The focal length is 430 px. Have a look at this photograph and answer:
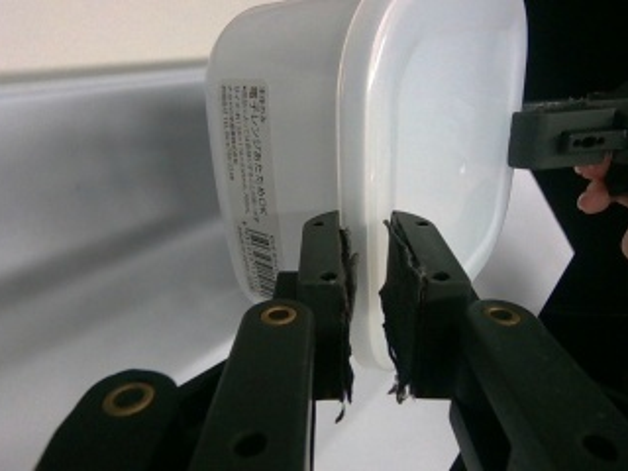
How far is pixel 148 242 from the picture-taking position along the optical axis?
195mm

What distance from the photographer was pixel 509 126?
0.579ft

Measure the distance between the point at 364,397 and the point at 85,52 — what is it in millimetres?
221

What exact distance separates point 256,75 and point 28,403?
0.447ft

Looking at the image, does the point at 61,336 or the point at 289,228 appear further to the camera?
the point at 61,336

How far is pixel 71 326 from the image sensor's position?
0.165 m

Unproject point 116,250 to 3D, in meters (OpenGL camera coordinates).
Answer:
(-0.085, -0.006, -0.186)

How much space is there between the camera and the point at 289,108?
12.0 cm

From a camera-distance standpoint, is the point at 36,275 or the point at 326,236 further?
the point at 36,275

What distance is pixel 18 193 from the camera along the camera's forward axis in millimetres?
171

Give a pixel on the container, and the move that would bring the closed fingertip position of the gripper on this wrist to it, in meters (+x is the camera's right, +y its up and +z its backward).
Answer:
(371, 148), offset (0.000, 0.027, 0.015)

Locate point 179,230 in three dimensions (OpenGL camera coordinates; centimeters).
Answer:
(-6.5, 0.2, -20.7)

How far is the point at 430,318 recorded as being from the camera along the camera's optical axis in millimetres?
75

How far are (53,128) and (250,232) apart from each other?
10.8 centimetres

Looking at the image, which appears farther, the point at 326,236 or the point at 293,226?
the point at 293,226

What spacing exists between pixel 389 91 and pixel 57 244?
14.7 centimetres

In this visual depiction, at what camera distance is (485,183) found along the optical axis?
18.0 cm

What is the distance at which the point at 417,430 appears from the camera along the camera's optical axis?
0.248 meters
